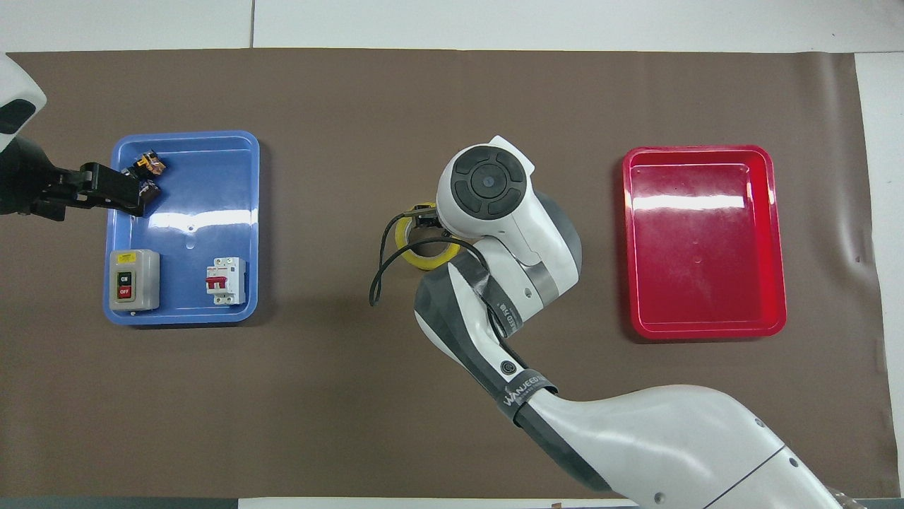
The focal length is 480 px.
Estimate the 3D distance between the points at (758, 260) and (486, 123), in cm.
53.8
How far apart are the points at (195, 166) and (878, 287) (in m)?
1.229
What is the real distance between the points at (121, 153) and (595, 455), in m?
0.909
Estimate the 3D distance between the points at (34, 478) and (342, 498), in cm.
51.6
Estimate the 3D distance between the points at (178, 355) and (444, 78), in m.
0.681
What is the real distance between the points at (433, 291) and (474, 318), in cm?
4.7
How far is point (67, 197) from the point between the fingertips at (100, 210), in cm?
8.5
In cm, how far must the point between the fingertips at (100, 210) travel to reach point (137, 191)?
8.8
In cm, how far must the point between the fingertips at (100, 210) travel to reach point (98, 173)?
11.7
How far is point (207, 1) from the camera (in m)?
0.915
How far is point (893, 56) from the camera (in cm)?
89.4
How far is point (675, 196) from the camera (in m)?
0.862
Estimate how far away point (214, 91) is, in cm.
88.6
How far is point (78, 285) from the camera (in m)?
0.850
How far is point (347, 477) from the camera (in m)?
0.814
